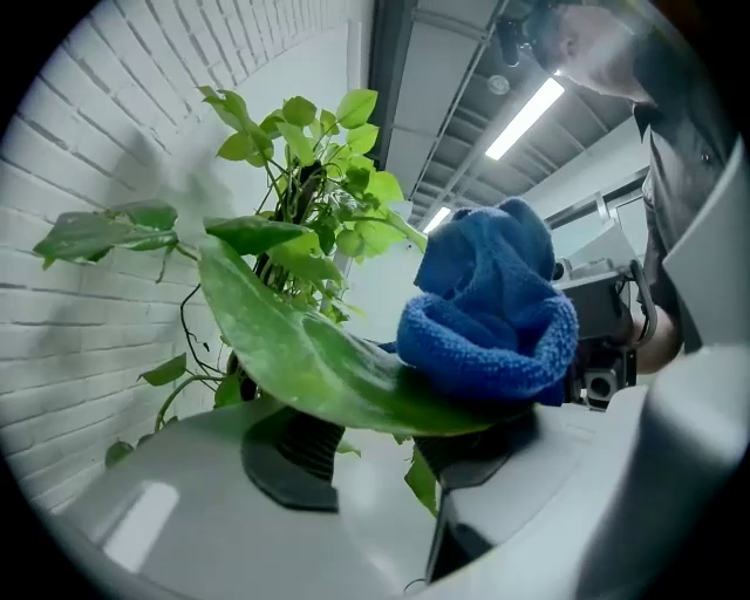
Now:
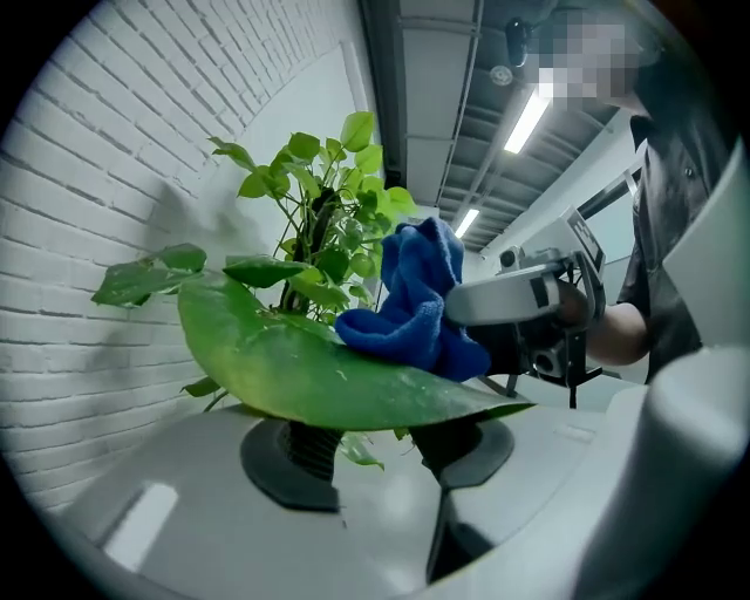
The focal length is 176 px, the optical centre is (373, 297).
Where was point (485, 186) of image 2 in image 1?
[460, 187]
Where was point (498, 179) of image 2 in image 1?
[474, 182]
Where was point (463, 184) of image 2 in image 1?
[439, 182]
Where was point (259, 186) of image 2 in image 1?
[243, 148]
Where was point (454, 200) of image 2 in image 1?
[427, 196]
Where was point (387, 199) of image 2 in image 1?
[376, 181]
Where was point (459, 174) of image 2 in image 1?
[437, 171]
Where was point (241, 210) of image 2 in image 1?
[216, 174]
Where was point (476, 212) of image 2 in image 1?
[448, 211]
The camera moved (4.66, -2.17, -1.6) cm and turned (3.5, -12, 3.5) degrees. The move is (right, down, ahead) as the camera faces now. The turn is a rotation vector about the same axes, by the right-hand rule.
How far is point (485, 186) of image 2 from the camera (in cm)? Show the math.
Match in image 1: (460, 187)
Lens distortion: too large to triangulate
Depth: about 240.2 cm
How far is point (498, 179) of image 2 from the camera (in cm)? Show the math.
Match in image 1: (474, 182)
Lens distortion: too large to triangulate
Depth: about 216.5 cm
